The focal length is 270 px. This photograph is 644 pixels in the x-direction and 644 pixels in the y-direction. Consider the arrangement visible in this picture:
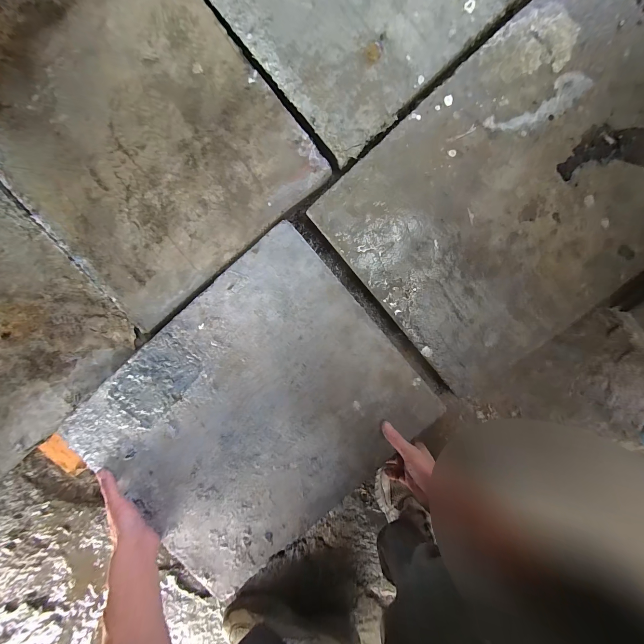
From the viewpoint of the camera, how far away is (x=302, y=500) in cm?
44.1

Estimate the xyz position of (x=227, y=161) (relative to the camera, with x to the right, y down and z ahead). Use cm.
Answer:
(-13.8, -23.5, 40.1)

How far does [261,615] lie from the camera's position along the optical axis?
523 mm

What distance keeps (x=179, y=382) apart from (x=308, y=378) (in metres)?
0.197

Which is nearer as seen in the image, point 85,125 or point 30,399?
point 85,125

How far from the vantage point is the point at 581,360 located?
0.475 meters

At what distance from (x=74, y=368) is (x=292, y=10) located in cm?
61.8

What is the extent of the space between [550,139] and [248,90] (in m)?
0.429

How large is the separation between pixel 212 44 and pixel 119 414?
55.4 centimetres

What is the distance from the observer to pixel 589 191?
1.278ft

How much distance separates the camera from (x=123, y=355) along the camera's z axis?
44.6cm

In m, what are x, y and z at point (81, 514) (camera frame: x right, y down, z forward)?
(-0.468, 0.375, 0.534)

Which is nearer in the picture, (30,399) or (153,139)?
(153,139)

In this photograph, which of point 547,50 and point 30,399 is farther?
point 30,399

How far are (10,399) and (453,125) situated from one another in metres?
0.797

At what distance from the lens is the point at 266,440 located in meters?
0.432

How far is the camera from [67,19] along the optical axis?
1.221ft

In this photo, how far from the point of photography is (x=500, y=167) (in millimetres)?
393

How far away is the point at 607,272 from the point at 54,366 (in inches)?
34.01

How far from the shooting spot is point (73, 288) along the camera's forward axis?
0.432 meters

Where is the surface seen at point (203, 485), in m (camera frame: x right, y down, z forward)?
(-0.188, 0.259, 0.434)
